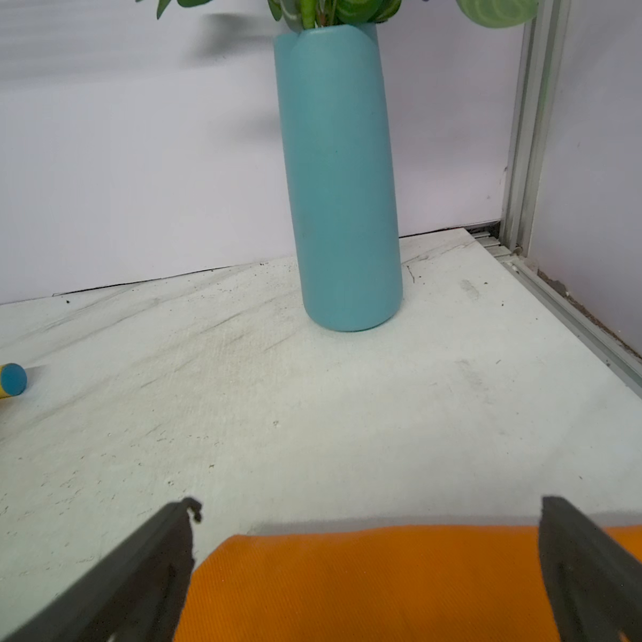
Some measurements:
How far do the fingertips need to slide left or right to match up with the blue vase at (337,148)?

Left 0.8 in

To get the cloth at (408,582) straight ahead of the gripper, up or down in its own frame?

Down

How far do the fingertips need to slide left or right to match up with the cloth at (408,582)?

Right 0.7 in

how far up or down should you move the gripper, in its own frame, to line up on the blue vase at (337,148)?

Up 2.9 in

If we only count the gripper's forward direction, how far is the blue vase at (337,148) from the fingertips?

9.2 in

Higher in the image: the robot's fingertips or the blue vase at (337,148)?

The blue vase at (337,148)

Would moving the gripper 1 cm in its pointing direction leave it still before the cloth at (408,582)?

Yes

